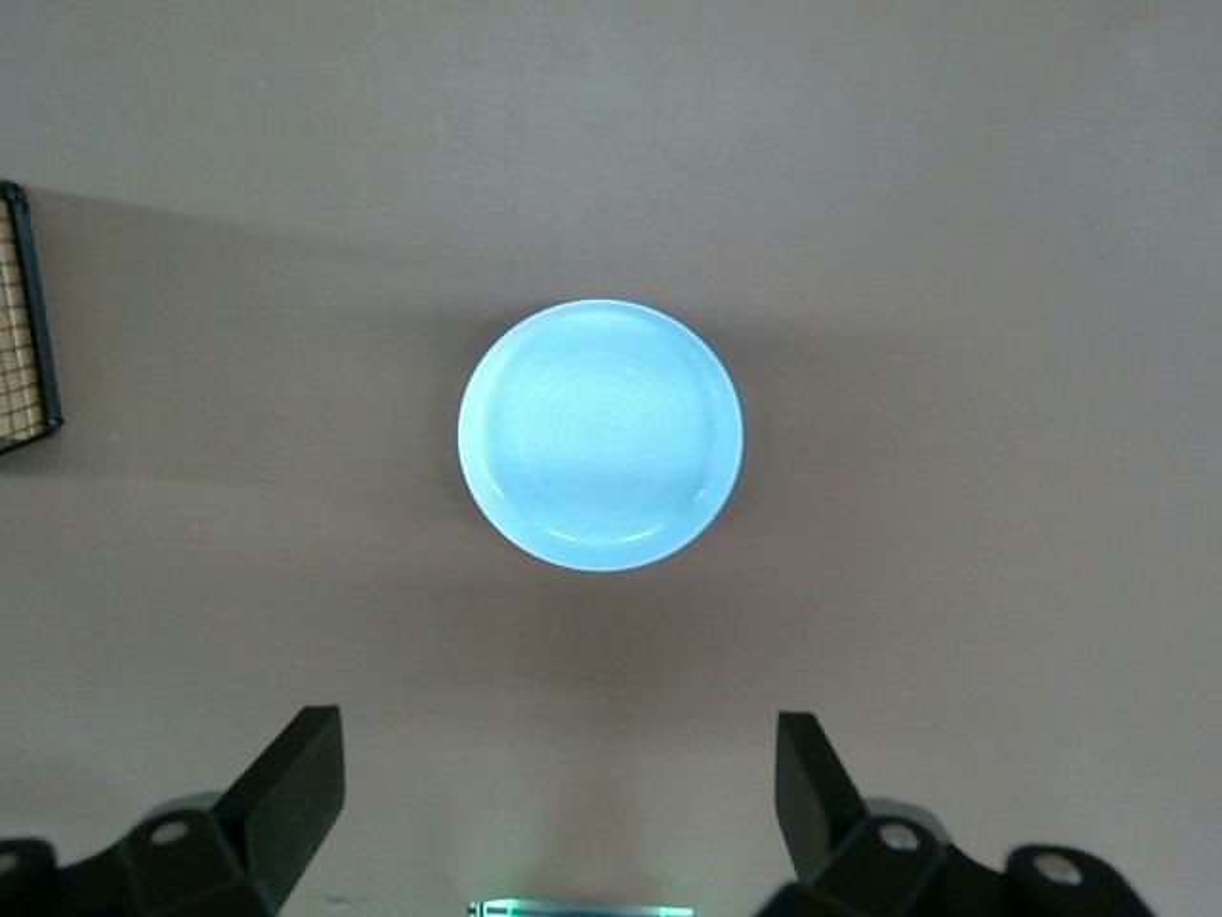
Operator: Find the distance between the pale blue plate @ [600, 419] and the camera. A rough figure will do.
Robot: 50 cm.
Operator: How much is the width of the pale blue plate @ [600, 419]? A rough figure will do.
Robot: 19 cm.
